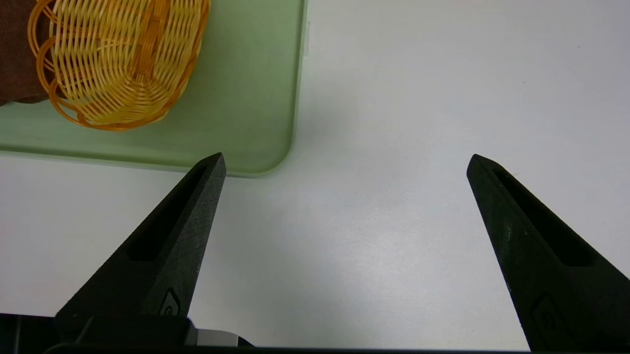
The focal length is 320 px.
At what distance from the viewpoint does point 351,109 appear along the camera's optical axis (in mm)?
283

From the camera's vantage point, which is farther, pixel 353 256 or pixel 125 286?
pixel 353 256

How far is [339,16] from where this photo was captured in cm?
28.1

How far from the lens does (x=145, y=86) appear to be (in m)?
0.261

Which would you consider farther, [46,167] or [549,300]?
[46,167]

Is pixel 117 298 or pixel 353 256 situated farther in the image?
pixel 353 256

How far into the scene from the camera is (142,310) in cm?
6.2

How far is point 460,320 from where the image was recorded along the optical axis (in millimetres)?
291

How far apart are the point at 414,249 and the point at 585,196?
0.542ft

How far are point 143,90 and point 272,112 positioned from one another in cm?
10.7

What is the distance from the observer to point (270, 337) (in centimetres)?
28.8

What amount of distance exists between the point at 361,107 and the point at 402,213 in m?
0.101

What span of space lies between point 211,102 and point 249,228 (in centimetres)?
11.6

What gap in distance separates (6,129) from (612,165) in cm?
54.1

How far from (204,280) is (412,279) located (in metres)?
0.187

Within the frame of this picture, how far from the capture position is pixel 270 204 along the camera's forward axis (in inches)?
11.17

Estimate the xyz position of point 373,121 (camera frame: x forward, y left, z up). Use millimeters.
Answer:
(284, -50, 51)

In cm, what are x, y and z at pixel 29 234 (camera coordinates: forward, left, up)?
(28.0, 25.5, -4.9)

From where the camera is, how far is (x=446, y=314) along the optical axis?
0.291 m

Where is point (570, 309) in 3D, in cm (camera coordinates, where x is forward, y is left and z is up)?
(6.5, -5.1, -2.6)

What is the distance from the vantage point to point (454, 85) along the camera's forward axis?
0.285 m
